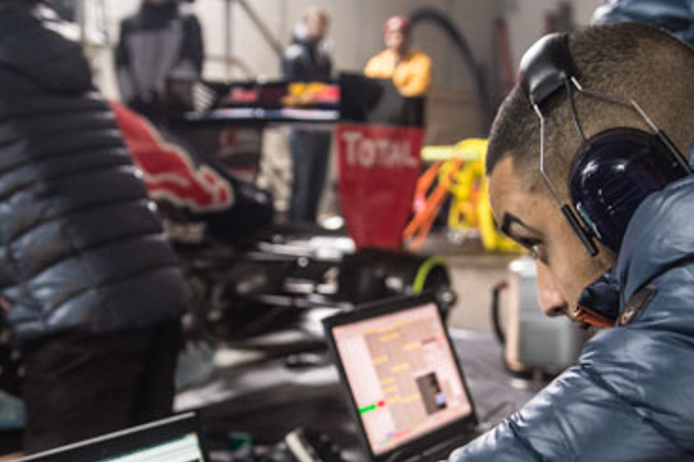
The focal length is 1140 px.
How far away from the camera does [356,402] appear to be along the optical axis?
7.69ft

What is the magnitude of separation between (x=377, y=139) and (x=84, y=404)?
290cm

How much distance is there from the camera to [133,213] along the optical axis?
9.77 ft

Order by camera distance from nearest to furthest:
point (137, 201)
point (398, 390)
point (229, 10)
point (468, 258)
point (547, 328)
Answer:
1. point (398, 390)
2. point (137, 201)
3. point (547, 328)
4. point (468, 258)
5. point (229, 10)

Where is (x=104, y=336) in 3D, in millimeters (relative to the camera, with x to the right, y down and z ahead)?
(-609, 264, 2854)

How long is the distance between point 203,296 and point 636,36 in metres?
3.89

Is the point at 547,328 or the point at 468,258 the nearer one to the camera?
the point at 547,328

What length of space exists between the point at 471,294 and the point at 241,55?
5.23 meters

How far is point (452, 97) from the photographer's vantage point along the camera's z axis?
50.2ft

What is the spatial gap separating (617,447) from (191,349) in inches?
131

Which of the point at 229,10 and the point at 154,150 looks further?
the point at 229,10

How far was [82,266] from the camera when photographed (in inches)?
111

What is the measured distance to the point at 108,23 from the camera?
1018 cm

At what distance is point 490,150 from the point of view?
1.45 metres

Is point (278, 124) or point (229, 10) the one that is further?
point (229, 10)

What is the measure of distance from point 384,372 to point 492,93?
1378 cm

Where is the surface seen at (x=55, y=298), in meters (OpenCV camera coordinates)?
(-0.72, 0.17, 2.79)

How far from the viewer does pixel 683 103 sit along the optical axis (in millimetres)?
1361

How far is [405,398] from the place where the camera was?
2.56m

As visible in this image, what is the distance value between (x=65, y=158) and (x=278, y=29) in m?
10.0

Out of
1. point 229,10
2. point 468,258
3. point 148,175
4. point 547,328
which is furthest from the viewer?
point 229,10

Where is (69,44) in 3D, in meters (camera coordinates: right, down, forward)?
(-0.72, -0.48, 2.99)

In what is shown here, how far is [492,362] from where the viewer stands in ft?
20.2
